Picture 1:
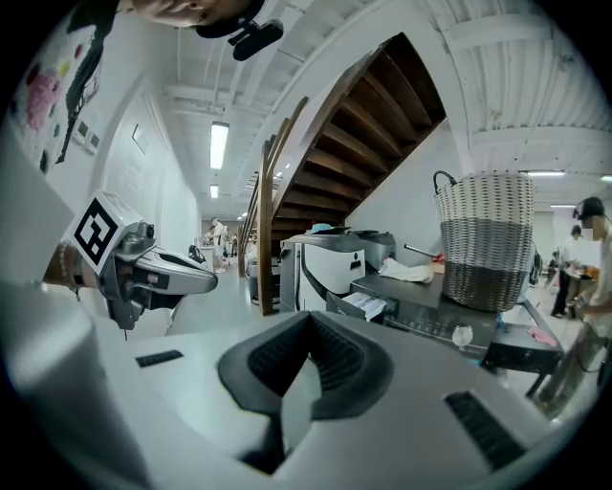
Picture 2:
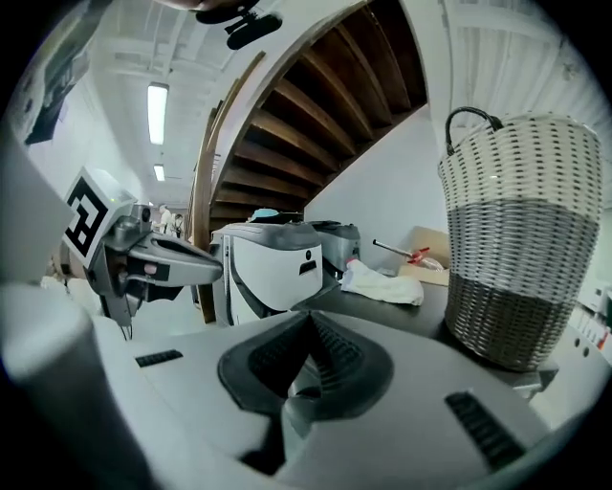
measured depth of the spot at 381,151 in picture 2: 141 cm.
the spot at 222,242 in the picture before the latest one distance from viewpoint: 391 cm.
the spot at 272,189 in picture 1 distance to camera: 177 cm.
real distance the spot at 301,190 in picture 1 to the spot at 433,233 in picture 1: 171 cm.
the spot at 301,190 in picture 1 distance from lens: 175 cm.
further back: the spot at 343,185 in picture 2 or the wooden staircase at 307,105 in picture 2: The spot at 343,185 in picture 2.
